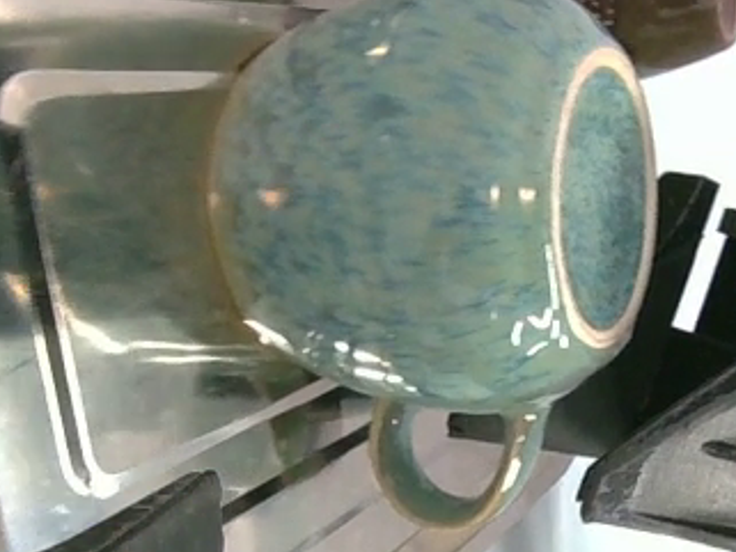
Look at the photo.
What's the camera's distance to point (594,319)? In inches, please.

Approx. 8.2 inches.

What's the camera's distance to point (624,10)? In inches, please.

Approx. 11.6 inches.

What's the camera's distance to point (723,163)? In inches, please.

Approx. 25.5 inches.

What's the camera's distance to point (30,308)? In inches, please.

Approx. 7.5 inches.

What's the camera's distance to point (326,491)? In inches, please.

Approx. 10.5 inches.

What's the camera's distance to point (473,546)? In inches, please.

Approx. 13.1 inches.

